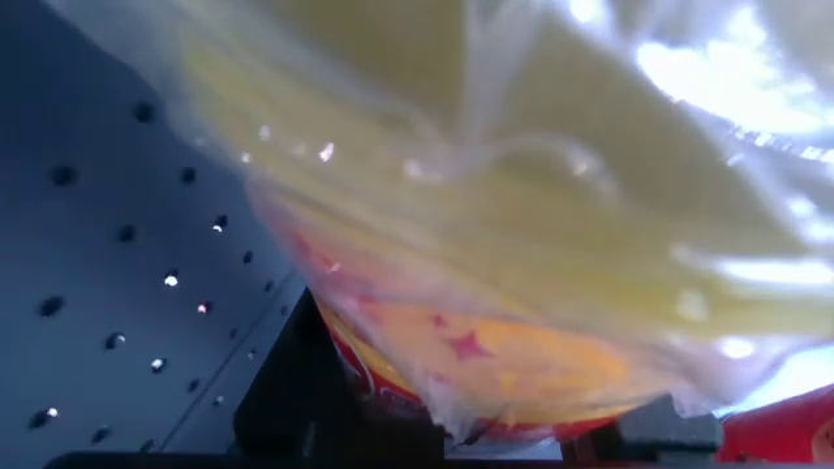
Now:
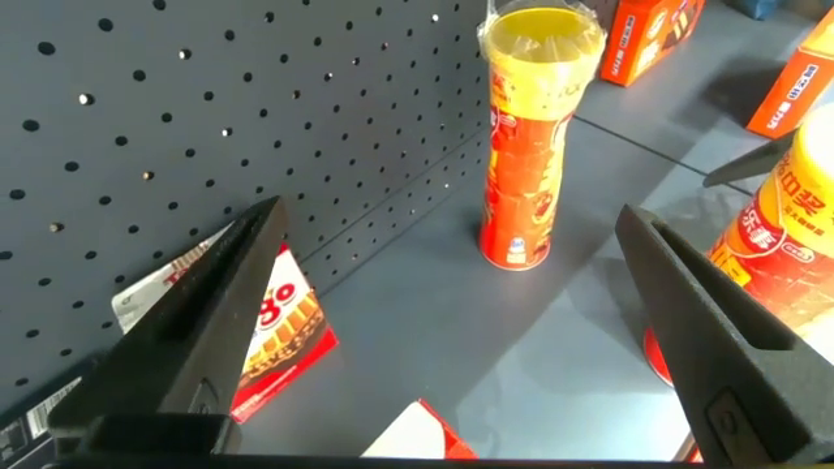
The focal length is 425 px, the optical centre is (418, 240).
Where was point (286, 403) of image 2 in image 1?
out of view
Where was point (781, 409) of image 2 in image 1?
on the gripper
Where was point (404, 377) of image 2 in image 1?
out of view
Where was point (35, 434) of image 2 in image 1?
out of view
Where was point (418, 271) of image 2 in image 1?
out of view
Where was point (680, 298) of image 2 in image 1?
on the gripper
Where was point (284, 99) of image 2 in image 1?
out of view
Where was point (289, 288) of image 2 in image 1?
out of view
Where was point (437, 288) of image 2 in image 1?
out of view
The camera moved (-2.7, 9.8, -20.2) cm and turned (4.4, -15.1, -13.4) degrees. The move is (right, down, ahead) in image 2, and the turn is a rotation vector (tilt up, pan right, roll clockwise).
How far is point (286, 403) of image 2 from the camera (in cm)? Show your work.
In image 1: out of view, so can't triangulate
Depth by eye ≈ 33.0 cm
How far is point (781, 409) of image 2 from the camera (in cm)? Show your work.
In image 1: it moves with the camera, so can't triangulate
Depth by eye ≈ 6.3 cm
